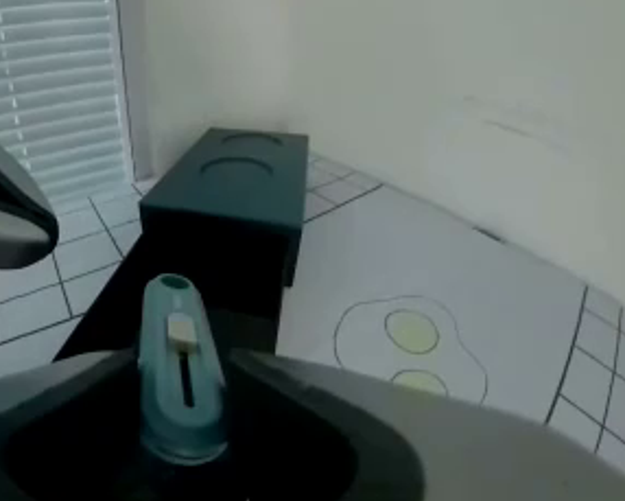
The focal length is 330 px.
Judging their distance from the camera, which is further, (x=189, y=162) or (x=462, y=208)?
(x=462, y=208)

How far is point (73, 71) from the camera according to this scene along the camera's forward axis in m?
0.310

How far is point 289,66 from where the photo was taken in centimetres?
54.0

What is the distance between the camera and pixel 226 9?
1.351 ft

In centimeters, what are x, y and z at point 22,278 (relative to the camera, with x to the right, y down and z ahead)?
(-27.2, 4.0, 23.9)

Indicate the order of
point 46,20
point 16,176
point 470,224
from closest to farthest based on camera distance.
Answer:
point 16,176, point 46,20, point 470,224

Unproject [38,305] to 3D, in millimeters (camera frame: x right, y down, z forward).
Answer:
(-234, 59, 224)

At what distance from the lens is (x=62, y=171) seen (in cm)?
36.3

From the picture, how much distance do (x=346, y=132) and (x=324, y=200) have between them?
0.148m

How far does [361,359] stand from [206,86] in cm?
43.0

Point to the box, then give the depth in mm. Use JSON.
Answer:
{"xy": [228, 197], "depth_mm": 291}

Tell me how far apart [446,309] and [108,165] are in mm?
469

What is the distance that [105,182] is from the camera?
0.424 meters

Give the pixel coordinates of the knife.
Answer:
[178, 351]

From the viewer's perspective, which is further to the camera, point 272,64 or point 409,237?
point 272,64

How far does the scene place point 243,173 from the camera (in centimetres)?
33.5

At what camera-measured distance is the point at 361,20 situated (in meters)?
0.425

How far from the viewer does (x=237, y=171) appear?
13.33 inches

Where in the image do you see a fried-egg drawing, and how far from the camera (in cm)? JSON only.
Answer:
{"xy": [414, 342], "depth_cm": 28.3}

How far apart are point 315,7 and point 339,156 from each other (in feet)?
0.801
